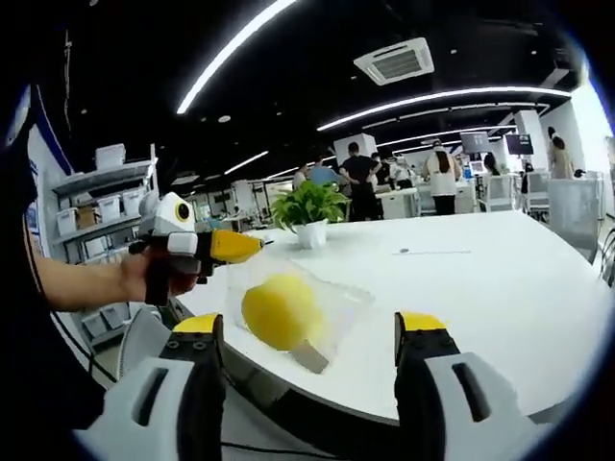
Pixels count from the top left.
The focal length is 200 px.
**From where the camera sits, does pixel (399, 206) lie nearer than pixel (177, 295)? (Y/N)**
N.

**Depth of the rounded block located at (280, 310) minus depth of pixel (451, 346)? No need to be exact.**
Around 10 cm.

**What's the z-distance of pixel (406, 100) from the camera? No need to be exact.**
Around 294 cm.

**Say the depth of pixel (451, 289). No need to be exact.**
Around 37 cm.

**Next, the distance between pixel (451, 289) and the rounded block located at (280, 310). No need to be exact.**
Around 42 cm.

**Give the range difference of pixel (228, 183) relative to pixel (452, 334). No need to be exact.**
Around 511 cm.

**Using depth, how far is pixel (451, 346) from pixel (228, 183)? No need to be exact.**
Around 594 cm.

